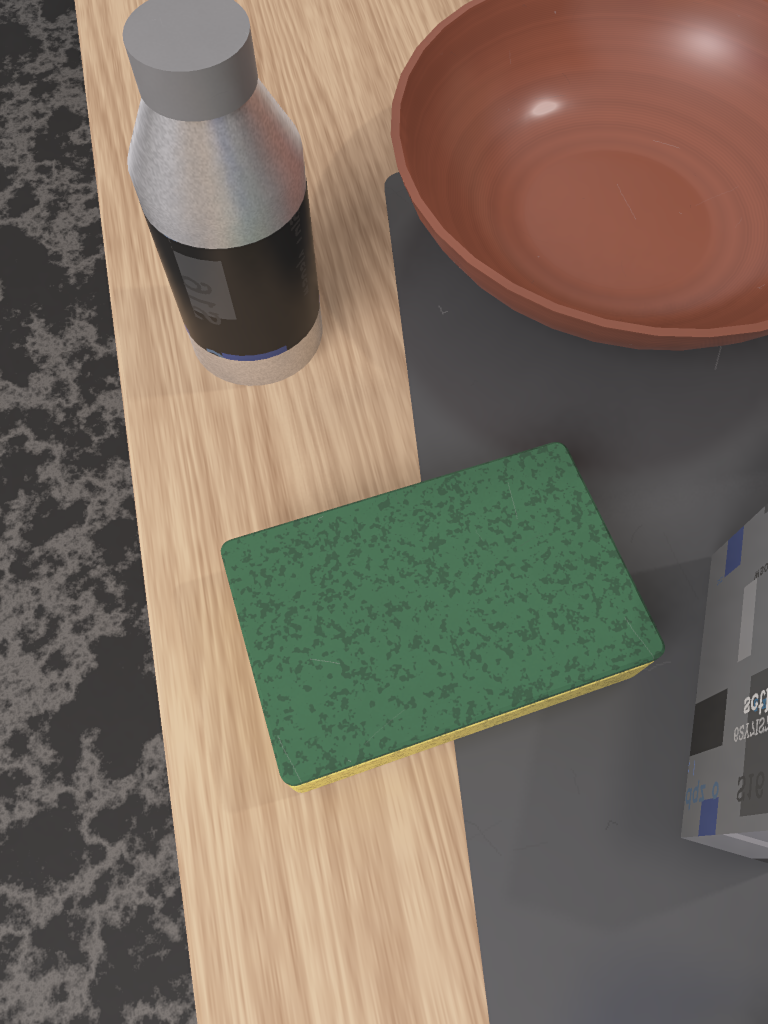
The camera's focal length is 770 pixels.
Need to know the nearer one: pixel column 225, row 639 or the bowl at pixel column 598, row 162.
Pixel column 225, row 639.

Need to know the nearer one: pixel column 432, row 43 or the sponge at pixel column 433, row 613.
The sponge at pixel column 433, row 613.

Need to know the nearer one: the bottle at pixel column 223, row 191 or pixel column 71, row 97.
The bottle at pixel column 223, row 191.

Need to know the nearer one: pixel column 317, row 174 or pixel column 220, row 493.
Pixel column 220, row 493.

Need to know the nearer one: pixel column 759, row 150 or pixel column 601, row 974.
Pixel column 601, row 974.

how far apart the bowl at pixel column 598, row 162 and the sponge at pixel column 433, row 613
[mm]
Roughly 214mm.

